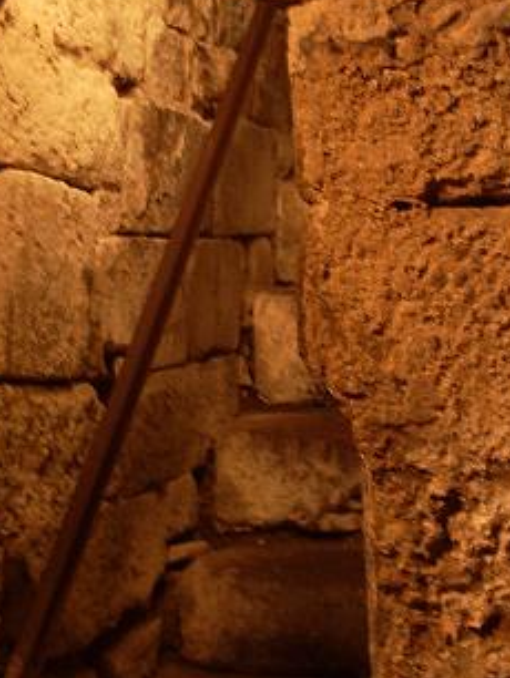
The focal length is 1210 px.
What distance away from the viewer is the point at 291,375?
154 inches

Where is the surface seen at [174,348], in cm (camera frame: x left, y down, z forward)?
(22, 3, 332)

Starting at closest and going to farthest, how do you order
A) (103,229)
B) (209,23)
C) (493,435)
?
(493,435)
(103,229)
(209,23)

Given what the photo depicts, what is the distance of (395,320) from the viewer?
1.48 metres

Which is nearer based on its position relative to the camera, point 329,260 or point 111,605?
point 329,260

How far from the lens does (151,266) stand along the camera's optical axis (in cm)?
316

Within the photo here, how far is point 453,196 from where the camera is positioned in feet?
4.77

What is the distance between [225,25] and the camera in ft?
11.6

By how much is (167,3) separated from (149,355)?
126 cm

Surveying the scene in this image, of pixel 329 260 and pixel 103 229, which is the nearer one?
pixel 329 260

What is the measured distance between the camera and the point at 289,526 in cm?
356

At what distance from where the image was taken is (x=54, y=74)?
2589 millimetres

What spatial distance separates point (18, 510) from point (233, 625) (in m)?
0.92

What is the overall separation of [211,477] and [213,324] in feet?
1.48

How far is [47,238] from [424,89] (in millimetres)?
1341

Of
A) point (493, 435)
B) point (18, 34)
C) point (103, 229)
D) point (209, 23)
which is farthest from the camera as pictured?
point (209, 23)

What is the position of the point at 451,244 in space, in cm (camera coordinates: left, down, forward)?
(-23, -11, 146)

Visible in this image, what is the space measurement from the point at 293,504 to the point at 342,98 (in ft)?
7.19

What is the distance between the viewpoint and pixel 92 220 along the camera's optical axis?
9.28ft

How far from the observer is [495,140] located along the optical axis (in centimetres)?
143

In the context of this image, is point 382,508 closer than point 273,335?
Yes

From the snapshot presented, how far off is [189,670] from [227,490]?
21.3 inches

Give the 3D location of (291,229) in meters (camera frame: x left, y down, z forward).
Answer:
(-0.12, -0.37, 4.09)
